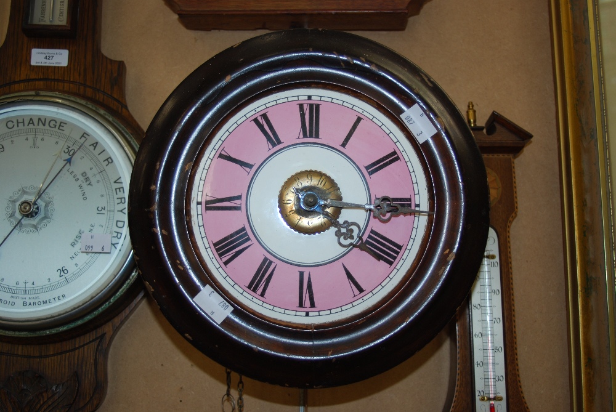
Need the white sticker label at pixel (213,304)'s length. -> about 0.032 m
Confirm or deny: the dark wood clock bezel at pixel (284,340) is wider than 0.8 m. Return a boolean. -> false
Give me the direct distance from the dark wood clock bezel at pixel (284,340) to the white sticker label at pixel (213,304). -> about 0.069 m
